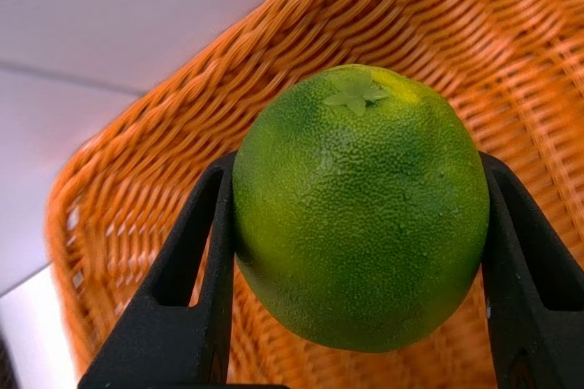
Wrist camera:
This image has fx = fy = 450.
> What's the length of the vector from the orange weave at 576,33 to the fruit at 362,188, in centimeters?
13.8 centimeters.
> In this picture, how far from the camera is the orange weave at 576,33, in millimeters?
173 millimeters.
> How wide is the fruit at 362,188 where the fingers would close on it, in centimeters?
5.7 centimeters.
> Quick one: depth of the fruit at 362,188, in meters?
0.089 meters.
